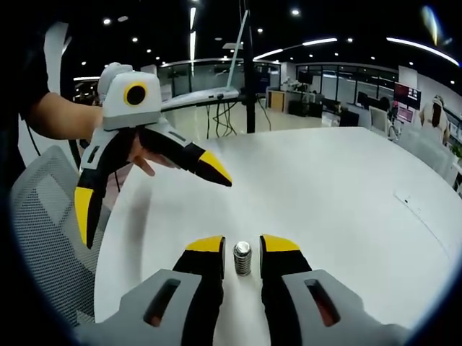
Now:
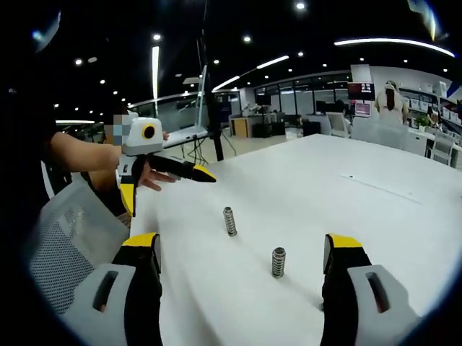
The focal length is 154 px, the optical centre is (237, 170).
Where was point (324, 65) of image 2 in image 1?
[372, 57]
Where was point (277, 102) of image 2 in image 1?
[318, 84]
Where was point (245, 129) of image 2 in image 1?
[281, 103]
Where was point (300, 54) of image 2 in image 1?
[350, 40]
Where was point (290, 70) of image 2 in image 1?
[336, 54]
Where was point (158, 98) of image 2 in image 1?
[195, 59]
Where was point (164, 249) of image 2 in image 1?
[138, 263]
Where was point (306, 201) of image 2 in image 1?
[359, 230]
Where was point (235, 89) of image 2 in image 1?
[277, 61]
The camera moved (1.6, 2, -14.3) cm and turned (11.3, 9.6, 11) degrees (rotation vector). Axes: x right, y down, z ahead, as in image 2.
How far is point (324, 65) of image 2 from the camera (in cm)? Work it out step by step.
Same point in image 1: (372, 57)
Lens distortion: too large to triangulate
Estimated depth ≈ 385.4 cm
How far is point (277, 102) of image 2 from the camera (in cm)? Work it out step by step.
Same point in image 1: (318, 84)
Lens distortion: too large to triangulate
Estimated depth ≈ 569.6 cm
